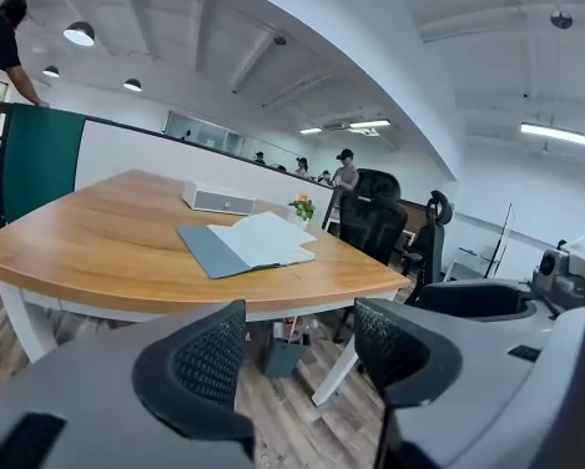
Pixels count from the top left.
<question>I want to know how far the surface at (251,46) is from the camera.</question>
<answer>Approx. 276.4 centimeters.</answer>
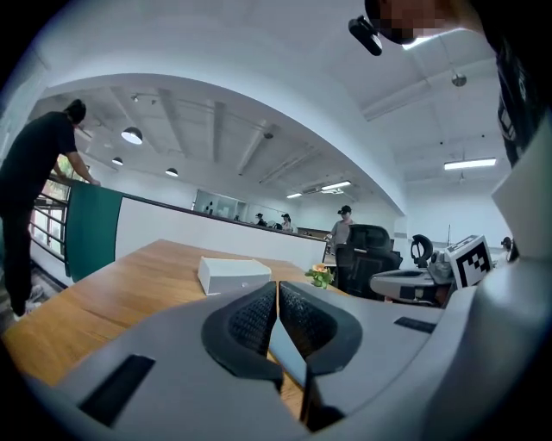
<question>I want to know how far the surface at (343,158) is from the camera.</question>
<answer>Approx. 167.9 centimeters.</answer>
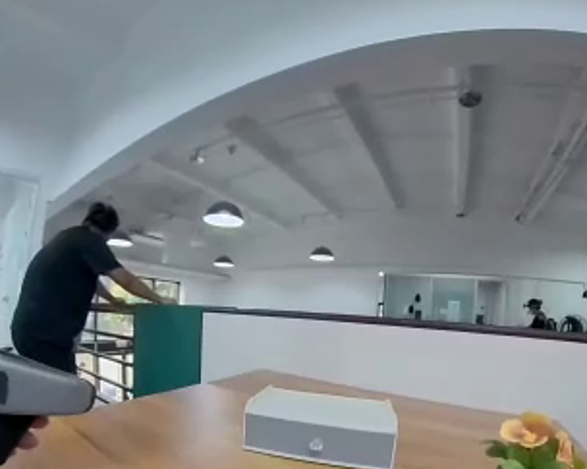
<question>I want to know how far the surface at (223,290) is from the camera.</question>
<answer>Approx. 564.5 centimeters.</answer>
